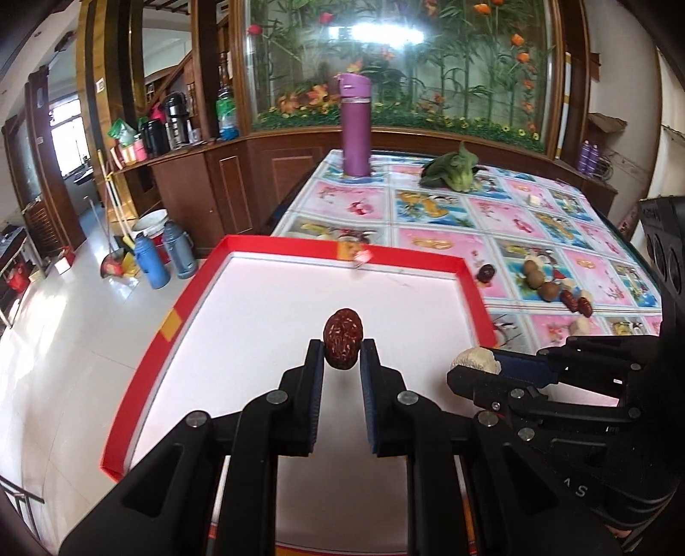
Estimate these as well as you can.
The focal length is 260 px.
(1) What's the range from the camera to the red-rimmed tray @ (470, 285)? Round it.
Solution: ~23 cm
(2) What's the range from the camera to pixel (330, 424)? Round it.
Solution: ~15 cm
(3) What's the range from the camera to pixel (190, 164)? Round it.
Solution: ~115 cm
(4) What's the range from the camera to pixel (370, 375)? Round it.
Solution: ~9 cm
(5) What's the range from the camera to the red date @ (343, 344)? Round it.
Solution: ~12 cm
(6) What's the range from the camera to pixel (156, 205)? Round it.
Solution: ~158 cm
